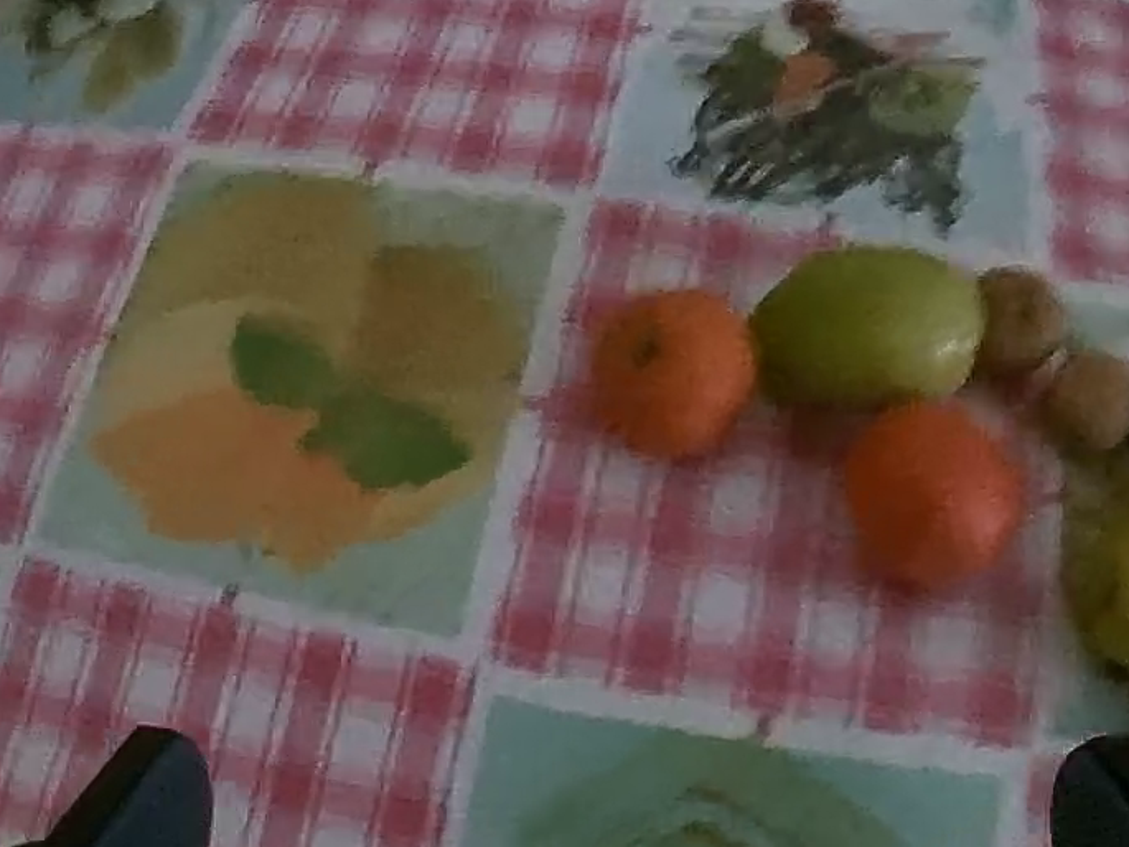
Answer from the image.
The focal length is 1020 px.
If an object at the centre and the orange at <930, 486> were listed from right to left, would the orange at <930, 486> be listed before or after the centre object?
before
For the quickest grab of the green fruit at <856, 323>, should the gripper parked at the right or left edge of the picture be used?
right
